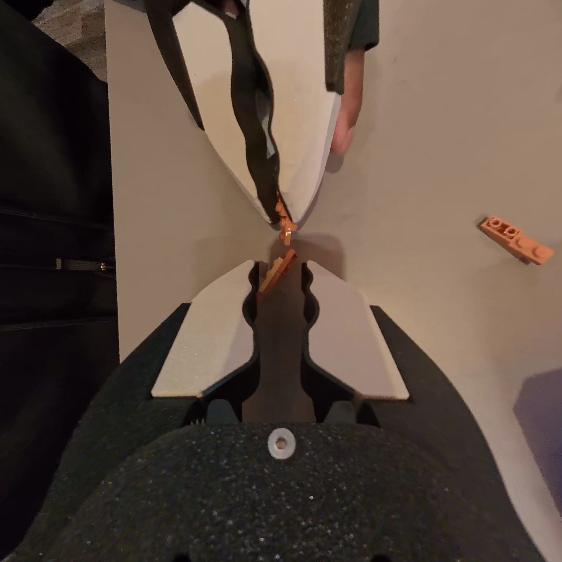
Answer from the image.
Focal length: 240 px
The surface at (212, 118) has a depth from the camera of 111 mm.
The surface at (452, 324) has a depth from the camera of 133 mm.
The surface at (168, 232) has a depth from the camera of 180 mm.
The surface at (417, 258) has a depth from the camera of 140 mm.
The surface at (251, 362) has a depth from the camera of 71 mm.
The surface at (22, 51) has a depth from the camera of 167 mm.
